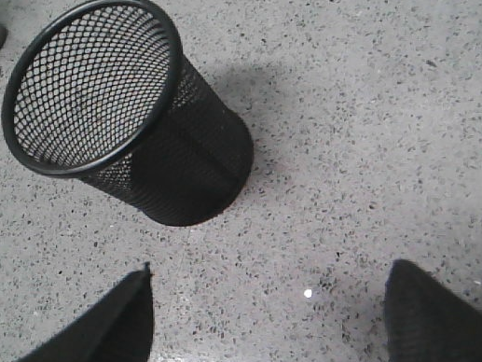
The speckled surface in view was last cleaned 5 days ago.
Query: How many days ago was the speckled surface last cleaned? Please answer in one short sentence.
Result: The speckled surface was last cleaned 5 days ago.
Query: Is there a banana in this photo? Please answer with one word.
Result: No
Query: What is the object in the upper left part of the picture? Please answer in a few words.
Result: A black mesh pen holder
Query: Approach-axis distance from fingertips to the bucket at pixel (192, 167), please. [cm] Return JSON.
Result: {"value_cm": 11.1}
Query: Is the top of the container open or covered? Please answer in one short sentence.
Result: The top of the container is open.
